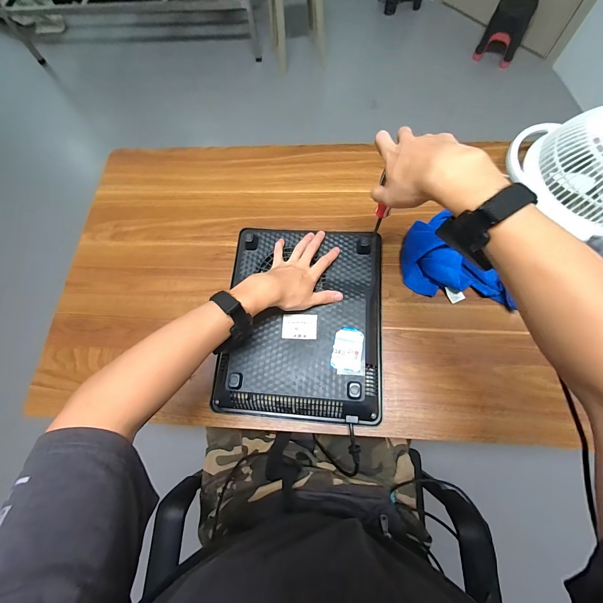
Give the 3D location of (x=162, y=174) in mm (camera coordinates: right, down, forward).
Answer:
(-309, -283, 663)

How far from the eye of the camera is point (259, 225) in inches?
24.47

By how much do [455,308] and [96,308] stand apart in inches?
26.26

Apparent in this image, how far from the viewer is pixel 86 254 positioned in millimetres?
615

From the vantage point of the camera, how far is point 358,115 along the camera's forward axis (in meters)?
2.11

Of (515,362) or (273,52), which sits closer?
(515,362)

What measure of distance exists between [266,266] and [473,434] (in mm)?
424

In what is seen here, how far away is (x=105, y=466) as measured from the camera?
250 millimetres

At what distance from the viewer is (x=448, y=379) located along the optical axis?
479 millimetres

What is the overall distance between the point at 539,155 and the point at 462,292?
292mm

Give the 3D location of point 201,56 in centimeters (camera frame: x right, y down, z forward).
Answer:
(-64.4, -157.9, 192.2)

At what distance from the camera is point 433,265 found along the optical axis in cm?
52.0

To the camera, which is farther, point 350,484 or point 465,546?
point 350,484

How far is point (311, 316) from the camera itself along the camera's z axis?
48.4 cm

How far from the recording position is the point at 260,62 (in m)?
1.95

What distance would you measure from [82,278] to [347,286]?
527 mm

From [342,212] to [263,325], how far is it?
29.8 centimetres

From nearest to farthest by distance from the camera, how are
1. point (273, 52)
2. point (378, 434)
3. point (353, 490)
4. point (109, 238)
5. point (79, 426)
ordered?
point (79, 426), point (378, 434), point (353, 490), point (109, 238), point (273, 52)

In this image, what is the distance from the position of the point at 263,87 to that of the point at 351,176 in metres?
1.89

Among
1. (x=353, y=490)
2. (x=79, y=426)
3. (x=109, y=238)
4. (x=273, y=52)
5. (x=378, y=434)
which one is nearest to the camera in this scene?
(x=79, y=426)

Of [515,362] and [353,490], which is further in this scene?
[353,490]

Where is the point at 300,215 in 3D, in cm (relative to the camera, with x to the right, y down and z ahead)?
(-0.3, -18.1, 62.8)

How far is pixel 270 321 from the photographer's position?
0.49m
